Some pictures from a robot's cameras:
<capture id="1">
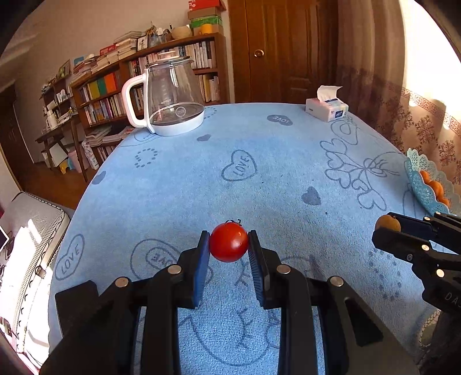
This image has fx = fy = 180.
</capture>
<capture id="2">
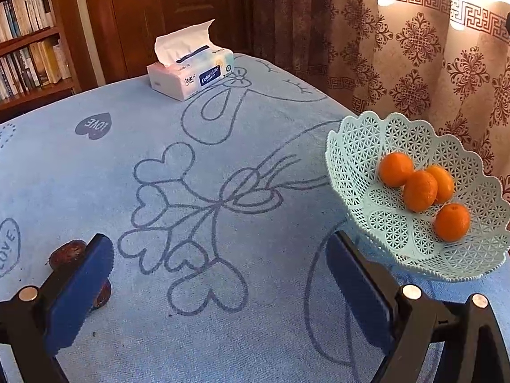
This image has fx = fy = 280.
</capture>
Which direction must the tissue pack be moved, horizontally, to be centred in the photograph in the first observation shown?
left
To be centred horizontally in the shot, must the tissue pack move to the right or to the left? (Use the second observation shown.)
right
